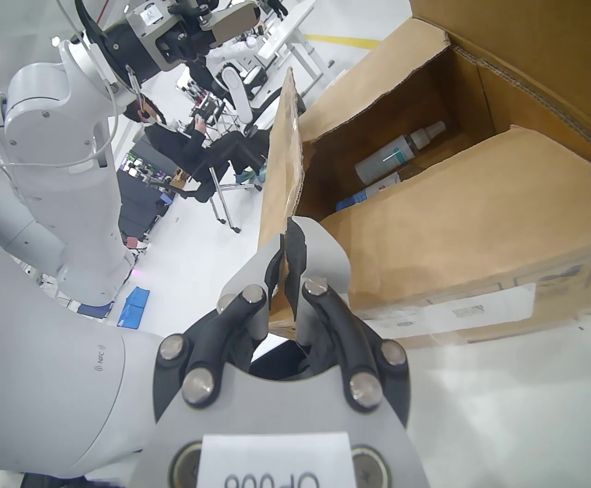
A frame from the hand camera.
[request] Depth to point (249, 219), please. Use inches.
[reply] 82.2 inches
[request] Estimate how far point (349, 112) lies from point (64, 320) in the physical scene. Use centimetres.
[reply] 45.4 centimetres
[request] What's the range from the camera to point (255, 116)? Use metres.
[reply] 2.265 metres
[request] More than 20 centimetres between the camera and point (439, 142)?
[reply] Yes
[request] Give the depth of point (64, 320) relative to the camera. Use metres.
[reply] 0.297 metres
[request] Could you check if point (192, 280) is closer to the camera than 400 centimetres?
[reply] Yes
